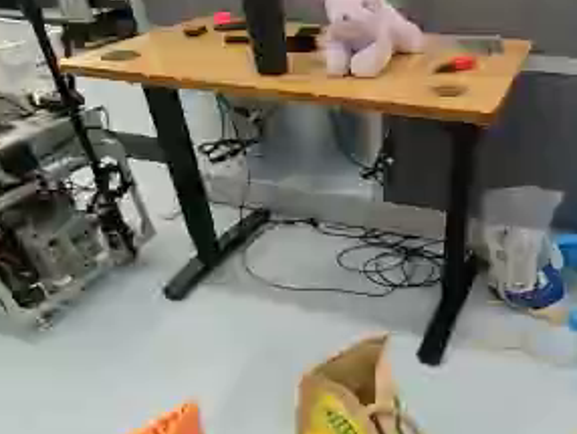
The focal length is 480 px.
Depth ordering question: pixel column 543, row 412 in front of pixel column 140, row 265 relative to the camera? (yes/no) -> yes
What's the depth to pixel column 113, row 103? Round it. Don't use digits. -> three hundred thirty-five centimetres
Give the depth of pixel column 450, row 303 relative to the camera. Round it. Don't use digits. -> one hundred twenty-nine centimetres
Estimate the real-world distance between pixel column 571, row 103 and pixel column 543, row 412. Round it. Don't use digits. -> eighty-six centimetres
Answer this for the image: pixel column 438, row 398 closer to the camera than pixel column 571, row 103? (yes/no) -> yes
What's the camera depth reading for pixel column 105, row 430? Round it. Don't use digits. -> one hundred nineteen centimetres
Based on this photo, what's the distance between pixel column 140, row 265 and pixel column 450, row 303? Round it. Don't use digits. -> one hundred eight centimetres
